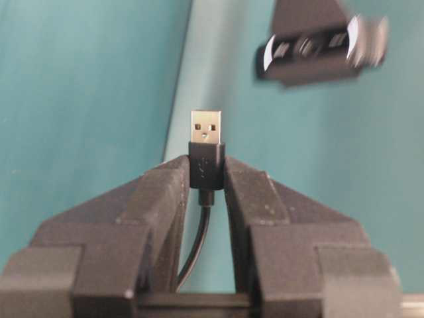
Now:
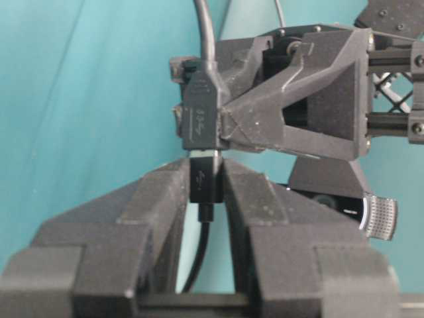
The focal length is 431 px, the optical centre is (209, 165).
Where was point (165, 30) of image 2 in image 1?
out of view
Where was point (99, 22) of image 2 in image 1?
out of view
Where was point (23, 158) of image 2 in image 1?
out of view
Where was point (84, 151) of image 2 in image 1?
[48, 69]
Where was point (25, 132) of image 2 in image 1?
out of view
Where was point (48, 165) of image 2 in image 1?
[10, 80]
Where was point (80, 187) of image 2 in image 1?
[48, 108]
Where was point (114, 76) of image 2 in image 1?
out of view
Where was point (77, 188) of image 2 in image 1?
[44, 108]
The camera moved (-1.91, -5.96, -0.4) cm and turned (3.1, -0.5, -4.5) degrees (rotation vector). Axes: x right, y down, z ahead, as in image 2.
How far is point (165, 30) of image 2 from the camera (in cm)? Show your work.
Match in image 1: out of view, so can't triangulate
Depth ≈ 45.3 cm
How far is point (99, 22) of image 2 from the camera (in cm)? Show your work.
Match in image 1: out of view, so can't triangulate
Depth ≈ 36.3 cm
